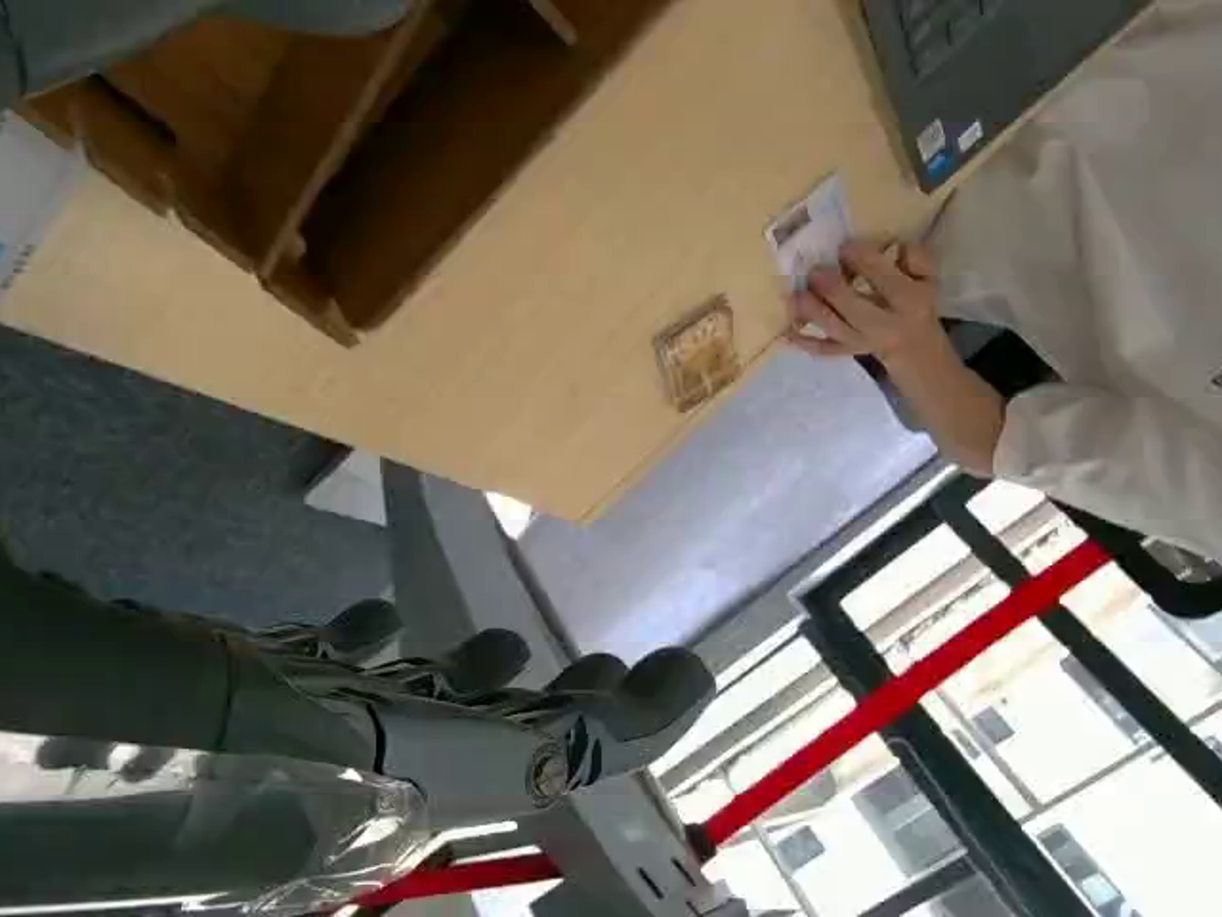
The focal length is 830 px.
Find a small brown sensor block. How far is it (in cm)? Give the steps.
Position in the image: (697, 354)
Opposite edges: (664, 378), (734, 333)
Apparent span = √((734 − 664)² + (378 − 333)²) = 83 px
Real span ≈ 5.7 cm
Distance = focal length × real span / apparent span = 830 × 5.7 / 83 = 57.0 cm
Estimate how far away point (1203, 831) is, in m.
2.561
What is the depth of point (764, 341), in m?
0.583
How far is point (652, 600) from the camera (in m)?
2.982
